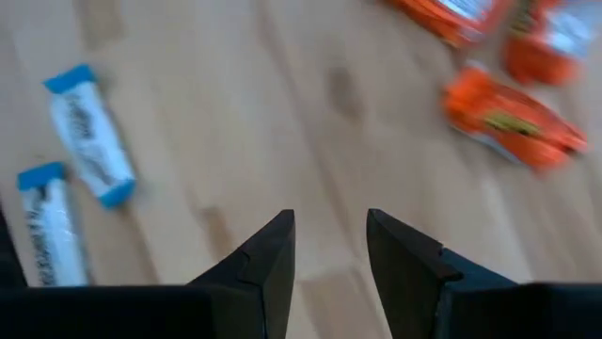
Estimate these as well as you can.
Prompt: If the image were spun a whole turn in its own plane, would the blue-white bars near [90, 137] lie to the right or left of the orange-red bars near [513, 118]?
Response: left

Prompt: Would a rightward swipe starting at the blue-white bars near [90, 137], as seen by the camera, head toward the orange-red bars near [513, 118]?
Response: yes

